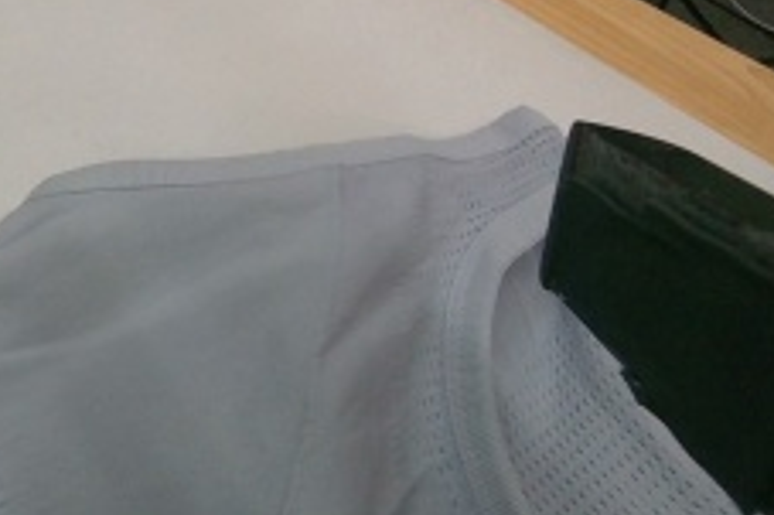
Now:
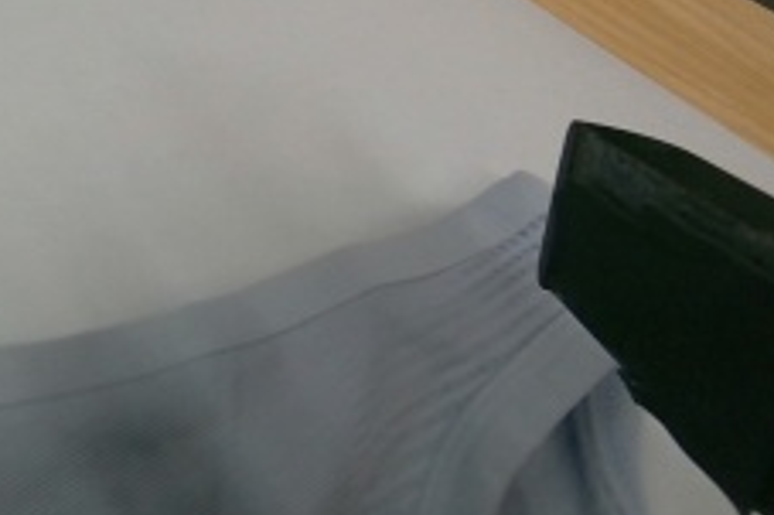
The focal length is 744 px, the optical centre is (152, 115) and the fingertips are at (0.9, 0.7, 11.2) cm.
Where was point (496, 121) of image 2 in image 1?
[504, 94]
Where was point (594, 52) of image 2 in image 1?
[578, 54]
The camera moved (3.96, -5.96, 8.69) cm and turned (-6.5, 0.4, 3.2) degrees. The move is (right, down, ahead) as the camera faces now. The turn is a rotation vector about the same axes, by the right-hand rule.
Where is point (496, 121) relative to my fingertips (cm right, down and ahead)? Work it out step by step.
In image 1: (504, 94)
Lens distortion: small
Corrected for the turn = (504, 94) rotated by (6.5, -0.4, -3.2) degrees = (497, -11)
Shift in y = -11 - 121 = -132 px
Pixels from centre = -11 - 115 = -126 px
Depth = (focal length * move down - pixels from centre * move ahead) / shift = (744 * (-5.96) - (-126) * 8.69) / (-132) = (-4434.24 - (-1094.94)) / (-132) = -3339.3 / (-132) = 25.3 cm
Right of the camera = (x - centre x) * depth / focal length = (496 - 152) * 25.3 / 744 = 11.7 cm
Down from the camera = (y - centre y) * depth / focal length = (121 - 115) * 25.3 / 744 = 0.2 cm
Offset = (right, down, depth) - fingertips = (11.7, 0.2, 25.3) - (0.9, 0.7, 11.2) = (10.8, -0.5, 14.1) cm
Between the fingers? no
